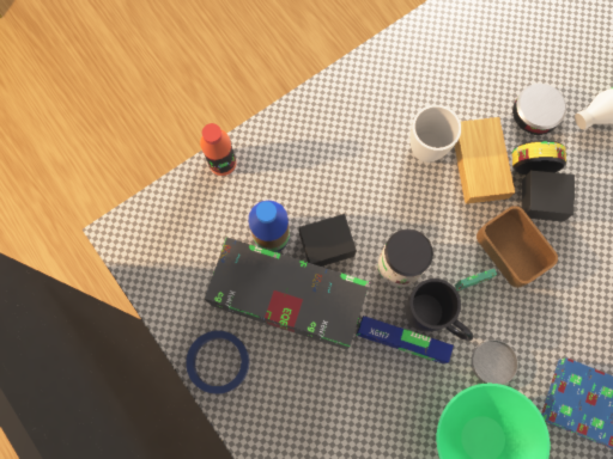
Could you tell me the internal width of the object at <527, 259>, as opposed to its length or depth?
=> 72 millimeters
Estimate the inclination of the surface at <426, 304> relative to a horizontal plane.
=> 0 degrees
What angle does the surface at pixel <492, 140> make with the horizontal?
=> 0 degrees
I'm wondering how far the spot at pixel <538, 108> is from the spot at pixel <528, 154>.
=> 113 millimeters
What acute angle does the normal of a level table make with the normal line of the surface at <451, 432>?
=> 51 degrees
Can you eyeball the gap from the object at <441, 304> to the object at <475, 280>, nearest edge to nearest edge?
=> 27 millimeters
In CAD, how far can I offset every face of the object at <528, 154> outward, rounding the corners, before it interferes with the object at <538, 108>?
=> 39 millimeters
